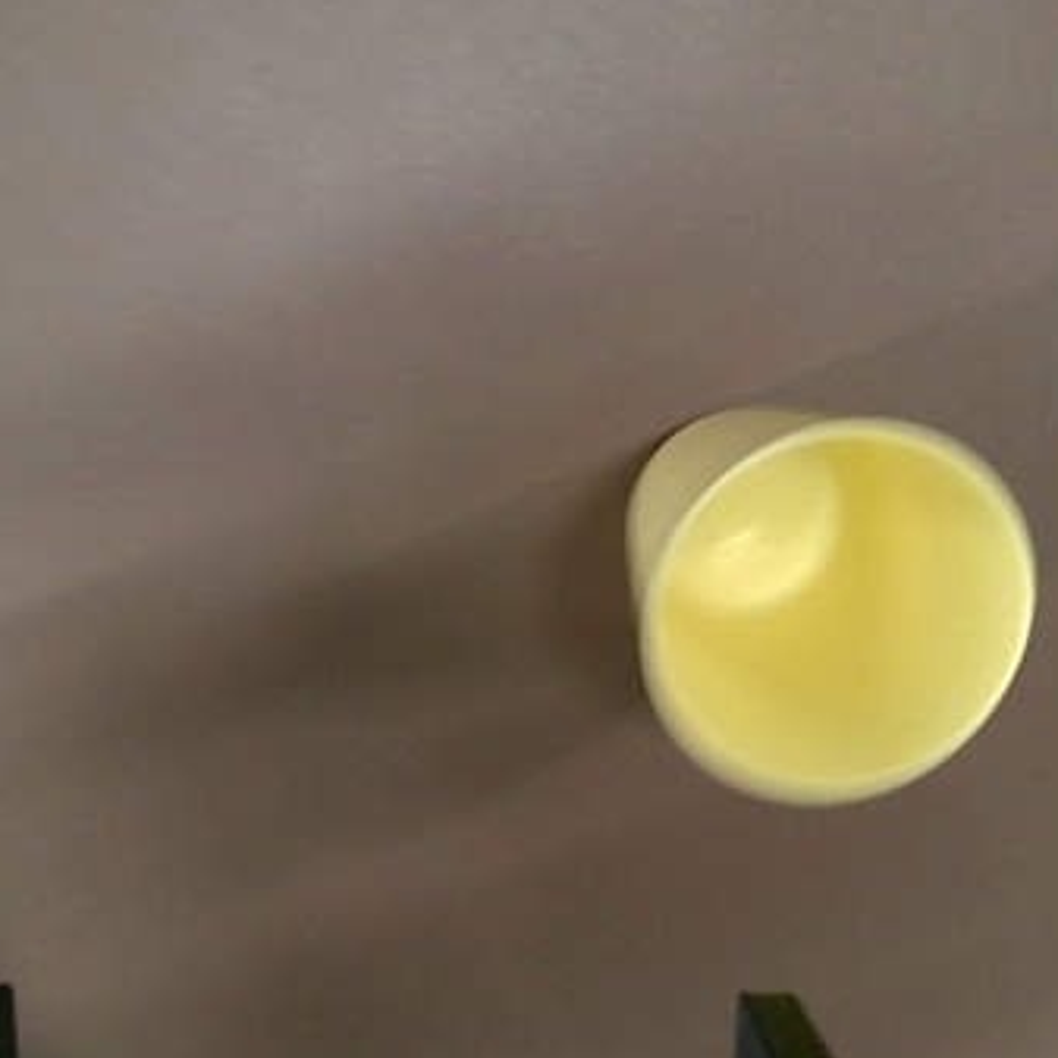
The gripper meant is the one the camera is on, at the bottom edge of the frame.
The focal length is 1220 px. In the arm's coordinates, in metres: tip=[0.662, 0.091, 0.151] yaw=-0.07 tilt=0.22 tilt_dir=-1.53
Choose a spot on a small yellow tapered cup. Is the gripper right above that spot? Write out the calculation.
Small yellow tapered cup: pixel (830, 566)
Going straight down, the gripper lands at: (402, 593)
Error right in the image ≈ 0.112 m
Error up in the image ≈ 0.008 m
Image right, in the arm's axes = (cos(yaw), sin(yaw)) = (cos(-0.07), sin(-0.07)) = (0.998, -0.070)
Image up, in the arm's axes = (-sin(yaw), cos(yaw)) = (0.070, 0.998)
Move = error right * image right + error up * image up = 0.112 * (0.998, -0.070) + 0.008 * (0.070, 0.998) = (0.112, 0.000) m
Goal = tip + move = (0.662, 0.091) + (0.112, 0.000) = (0.774, 0.091) m
Length of the move = sqrt(0.112^2 + 0.000^2) = 0.112 m
Lined up (within 0.02 m)? 0.112 >= 0.02, so no
